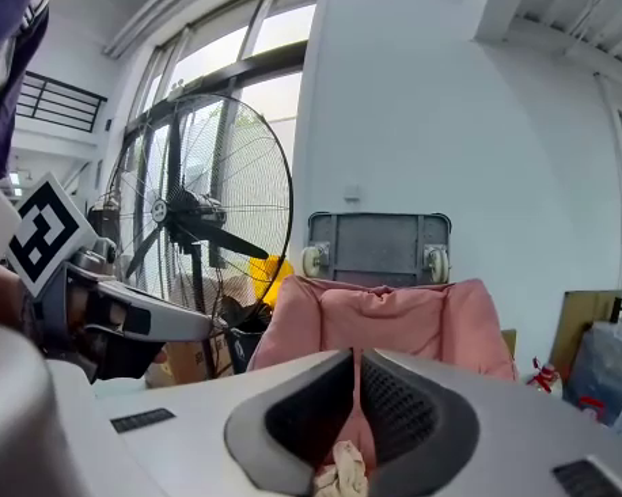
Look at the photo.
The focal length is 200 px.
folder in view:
no
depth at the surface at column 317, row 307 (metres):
0.63
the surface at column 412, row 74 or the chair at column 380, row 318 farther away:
surface at column 412, row 74
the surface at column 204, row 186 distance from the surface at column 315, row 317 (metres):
0.58
